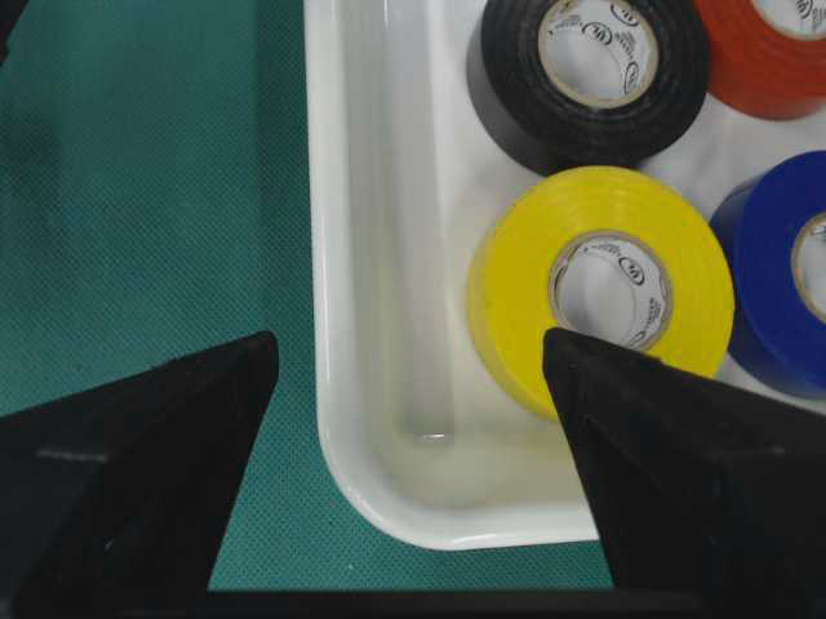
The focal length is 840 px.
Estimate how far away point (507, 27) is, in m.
0.241
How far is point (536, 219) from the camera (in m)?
0.233
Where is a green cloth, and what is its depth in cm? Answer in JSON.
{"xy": [156, 190], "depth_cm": 23.5}
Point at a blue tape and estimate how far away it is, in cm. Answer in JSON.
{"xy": [778, 338], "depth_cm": 23.9}
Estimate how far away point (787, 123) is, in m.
0.276
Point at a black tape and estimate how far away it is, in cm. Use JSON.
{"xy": [543, 128], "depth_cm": 23.8}
